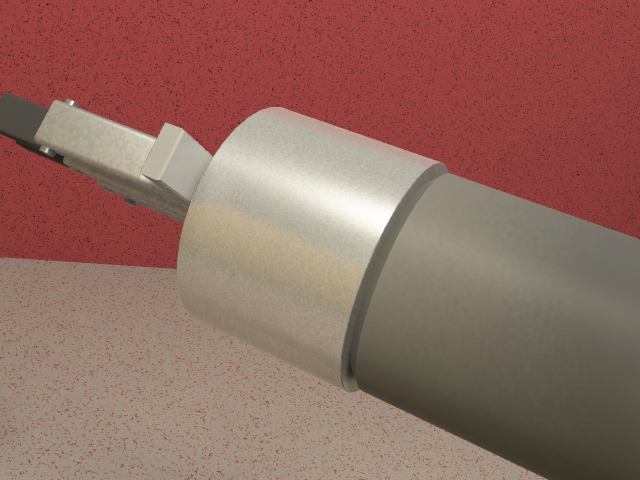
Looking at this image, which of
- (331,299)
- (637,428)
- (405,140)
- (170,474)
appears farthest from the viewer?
(405,140)

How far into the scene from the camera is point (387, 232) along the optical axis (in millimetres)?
180

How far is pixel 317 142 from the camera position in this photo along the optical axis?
19.5 centimetres

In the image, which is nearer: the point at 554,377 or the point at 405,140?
the point at 554,377

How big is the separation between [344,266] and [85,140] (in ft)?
0.281

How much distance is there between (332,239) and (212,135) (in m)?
2.473

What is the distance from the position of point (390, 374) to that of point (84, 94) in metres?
2.412

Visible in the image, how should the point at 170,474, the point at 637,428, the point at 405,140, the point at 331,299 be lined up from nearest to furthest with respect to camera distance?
the point at 637,428, the point at 331,299, the point at 170,474, the point at 405,140

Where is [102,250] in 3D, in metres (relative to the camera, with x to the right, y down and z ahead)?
(-0.765, 0.037, 2.681)

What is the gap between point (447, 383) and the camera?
0.173 m

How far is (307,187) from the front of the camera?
185 mm

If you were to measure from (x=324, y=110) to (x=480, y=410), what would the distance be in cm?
254.8

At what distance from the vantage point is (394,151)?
197 millimetres

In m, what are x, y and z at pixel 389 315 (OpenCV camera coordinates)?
(0.016, 0.017, 0.175)

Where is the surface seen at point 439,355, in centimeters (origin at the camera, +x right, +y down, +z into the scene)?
(2.7, 2.6, 17.2)

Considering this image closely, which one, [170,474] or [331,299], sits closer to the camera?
[331,299]

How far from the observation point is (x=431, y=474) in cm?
210.0

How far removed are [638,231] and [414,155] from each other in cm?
345.1

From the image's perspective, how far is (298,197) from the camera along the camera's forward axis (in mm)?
185

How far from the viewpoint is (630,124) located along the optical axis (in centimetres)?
307.6

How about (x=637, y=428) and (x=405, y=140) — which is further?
(x=405, y=140)

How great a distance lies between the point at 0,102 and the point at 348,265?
5.47 inches

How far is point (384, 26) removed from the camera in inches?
102.00
